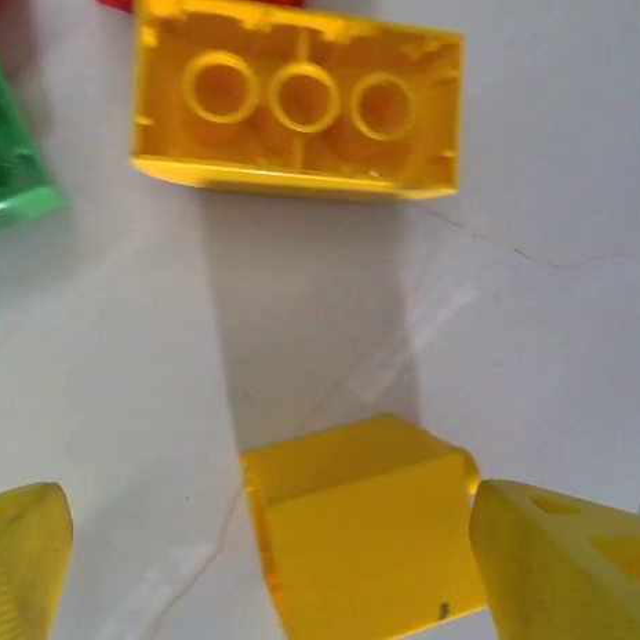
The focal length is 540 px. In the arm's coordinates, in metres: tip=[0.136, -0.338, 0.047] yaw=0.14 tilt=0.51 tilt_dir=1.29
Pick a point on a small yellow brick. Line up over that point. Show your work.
Small yellow brick: pixel (364, 530)
Spot straight below the gripper: (270, 510)
Offset right in the picture ≈ 0.017 m
Offset up in the picture ≈ -0.004 m
Picture right, in the arm's axes = (cos(yaw), sin(yaw)) = (cos(0.14), sin(0.14)) = (0.990, 0.140)
Picture up, in the arm's axes = (-sin(yaw), cos(yaw)) = (-0.140, 0.990)
Move = offset right × picture right + offset up × picture up = 0.017 × (0.990, 0.140) + (-0.004) × (-0.140, 0.990) = (0.017, -0.002) m
New position = tip + move = (0.136, -0.338) + (0.017, -0.002) = (0.153, -0.340) m
Length of the move = √(0.017² + (-0.002)²) = 0.017 m
Lined up before moving (within 0.02 m)? 0.017 < 0.02, so yes
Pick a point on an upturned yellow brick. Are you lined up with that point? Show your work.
Upturned yellow brick: pixel (295, 109)
Spot straight below the gripper: (270, 510)
Offset right in the picture ≈ 0.009 m
Offset up in the picture ≈ 0.074 m
Picture right, in the arm's axes = (cos(yaw), sin(yaw)) = (cos(0.14), sin(0.14)) = (0.990, 0.140)
Picture up, in the arm's axes = (-sin(yaw), cos(yaw)) = (-0.140, 0.990)
Move = offset right × picture right + offset up × picture up = 0.009 × (0.990, 0.140) + 0.074 × (-0.140, 0.990) = (-0.001, 0.075) m
New position = tip + move = (0.136, -0.338) + (-0.001, 0.075) = (0.135, -0.263) m
Length of the move = √((-0.001)² + 0.075²) = 0.075 m
Lined up (within 0.02 m)? 0.075 ≥ 0.02, so no
